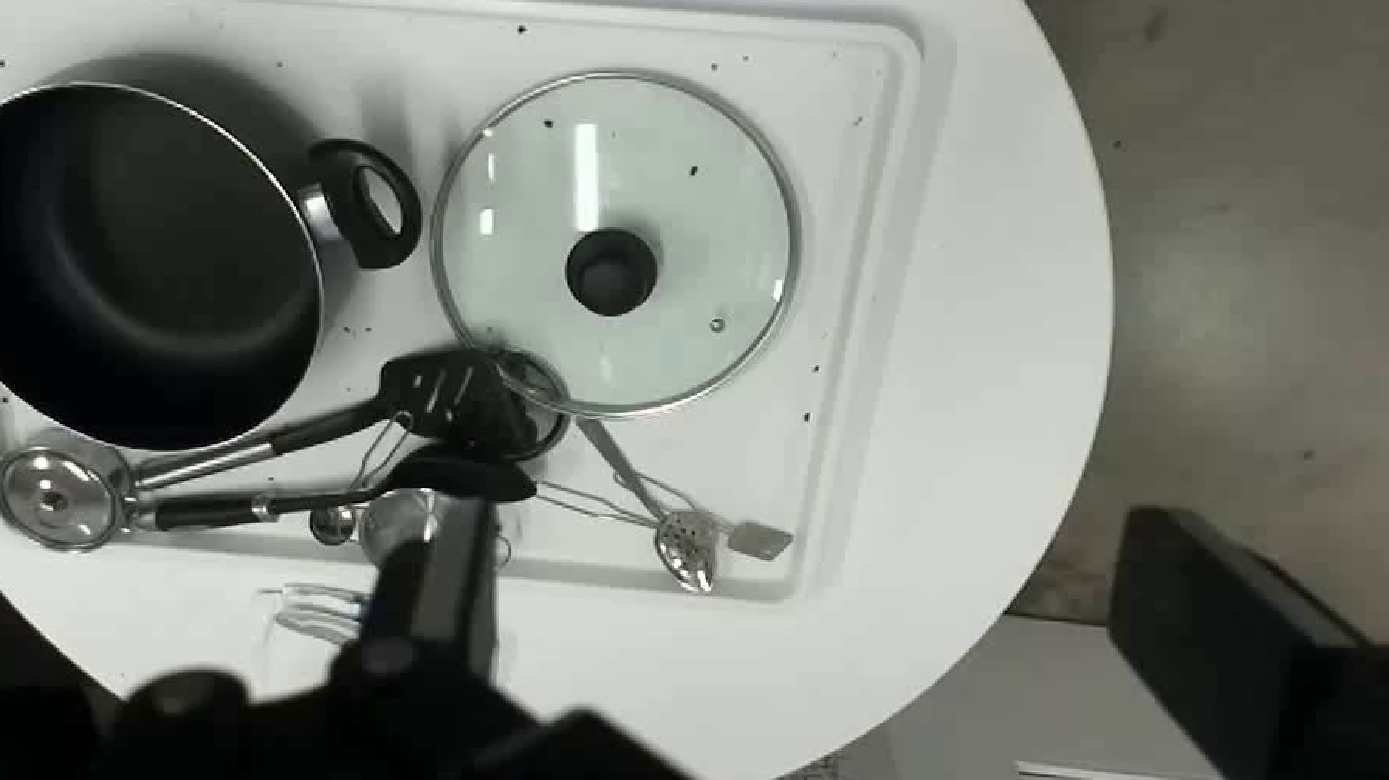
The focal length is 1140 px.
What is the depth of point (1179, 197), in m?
1.473
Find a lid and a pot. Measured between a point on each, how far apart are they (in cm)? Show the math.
Lid: at (617, 217), depth ≈ 75.7 cm
Pot: at (141, 217), depth ≈ 78.4 cm
Offset in the image plane ≈ 32.7 cm
Depth offset = 78.4 − 75.7 = 2.7 cm
Straight-line distance = √(offset in the image plane² + depth offset²) = √(32.7² + 2.7²) = 32.8 cm
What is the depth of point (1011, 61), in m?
0.690
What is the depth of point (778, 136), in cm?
72.4
